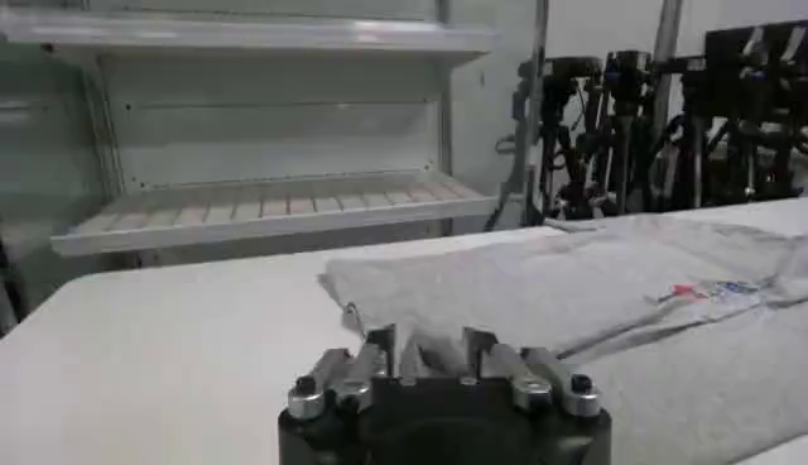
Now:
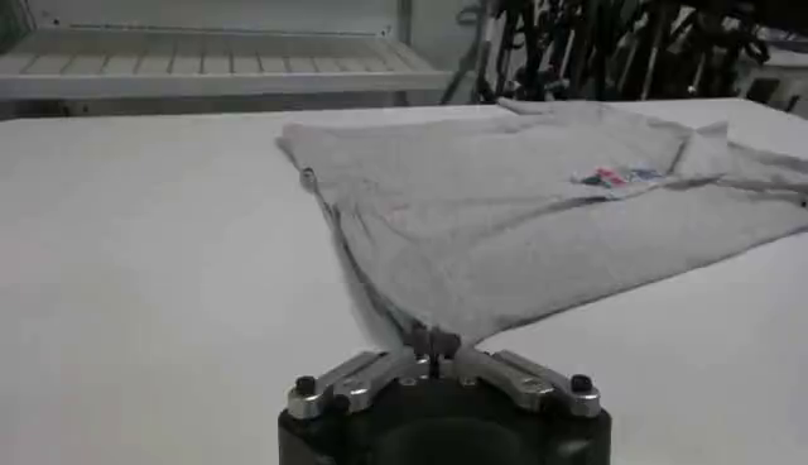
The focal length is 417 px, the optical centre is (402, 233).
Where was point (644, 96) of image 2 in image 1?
[698, 201]
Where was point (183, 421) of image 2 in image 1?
out of view
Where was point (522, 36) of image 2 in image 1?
[561, 157]
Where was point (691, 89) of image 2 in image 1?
[748, 190]
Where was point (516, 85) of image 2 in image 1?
[562, 203]
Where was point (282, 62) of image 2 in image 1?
[334, 201]
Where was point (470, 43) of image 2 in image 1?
[511, 168]
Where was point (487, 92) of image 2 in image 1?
[536, 213]
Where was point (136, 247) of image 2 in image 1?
[192, 410]
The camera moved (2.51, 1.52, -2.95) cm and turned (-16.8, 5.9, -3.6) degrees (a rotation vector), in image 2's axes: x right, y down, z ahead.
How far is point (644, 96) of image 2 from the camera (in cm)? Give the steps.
Match in image 1: (698, 201)
Lens distortion: small
Corrected for the turn = (698, 201) rotated by (16.8, -5.9, 3.6) degrees = (658, 96)
Shift in x = 658 − 644 = 14 px
Pixels from centre = 658 − 402 = 256 px
Depth = (focal length × move right − pixels from centre × move ahead) / shift = (417 × 2.51 − 256 × (-2.95)) / 14 = (1046.67 − (-755.2)) / 14 = 1801.87 / 14 = 128.7 cm
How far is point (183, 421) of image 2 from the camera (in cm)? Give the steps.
Match in image 1: out of view, so can't triangulate
Depth by eye ≈ 20.3 cm
